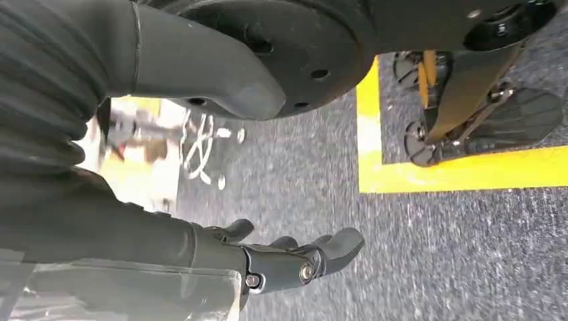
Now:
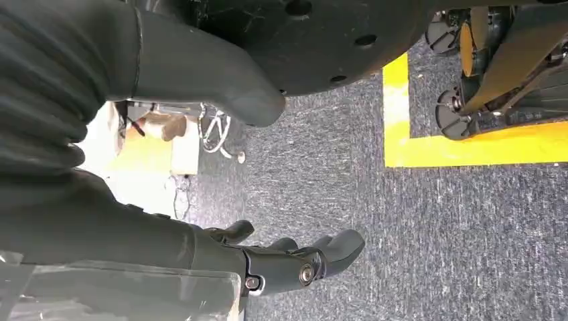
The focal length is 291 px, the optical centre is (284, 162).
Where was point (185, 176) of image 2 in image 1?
[164, 201]
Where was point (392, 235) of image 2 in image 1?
[366, 259]
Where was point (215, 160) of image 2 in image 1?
[194, 186]
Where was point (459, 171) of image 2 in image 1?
[426, 196]
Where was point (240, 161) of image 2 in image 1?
[220, 187]
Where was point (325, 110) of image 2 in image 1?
[304, 137]
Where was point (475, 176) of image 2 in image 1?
[441, 201]
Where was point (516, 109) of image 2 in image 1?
[472, 139]
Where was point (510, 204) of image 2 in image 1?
[473, 227]
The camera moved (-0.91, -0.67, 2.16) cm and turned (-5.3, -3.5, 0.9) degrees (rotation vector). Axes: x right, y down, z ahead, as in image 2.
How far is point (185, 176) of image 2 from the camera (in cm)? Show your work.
Match in image 1: (164, 201)
Lens distortion: small
Corrected for the turn = (164, 201) rotated by (5.3, 3.5, -0.9) degrees = (186, 175)
Shift in x = 186 - 185 = 1 px, too small to triangulate
Depth by eye ~ 195.4 cm
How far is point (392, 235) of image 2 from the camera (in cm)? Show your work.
Match in image 1: (366, 259)
Lens distortion: small
Corrected for the turn = (366, 259) rotated by (5.3, 3.5, -0.9) degrees = (384, 230)
Shift in x = 384 - 392 = -8 px, too small to triangulate
Depth by eye ~ 70.5 cm
